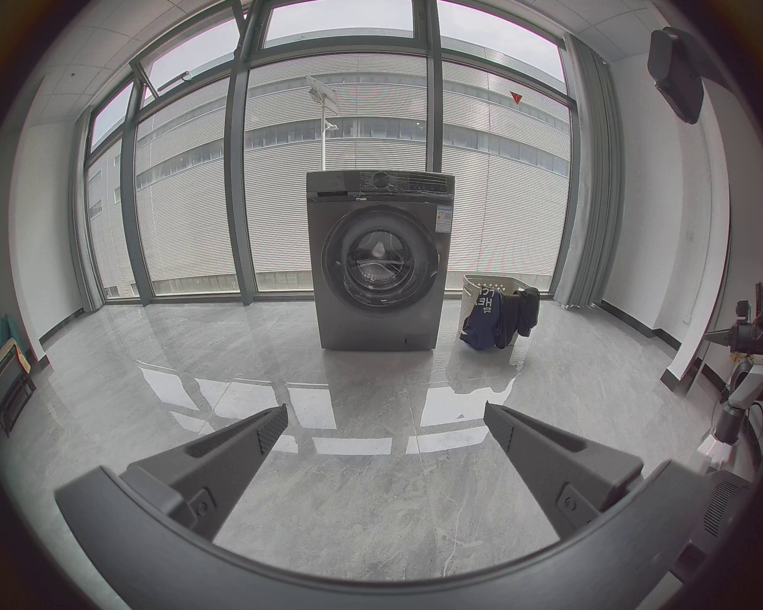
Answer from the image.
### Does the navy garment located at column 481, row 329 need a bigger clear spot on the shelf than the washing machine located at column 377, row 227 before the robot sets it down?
no

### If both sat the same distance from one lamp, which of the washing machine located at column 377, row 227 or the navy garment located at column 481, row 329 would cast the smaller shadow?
the navy garment

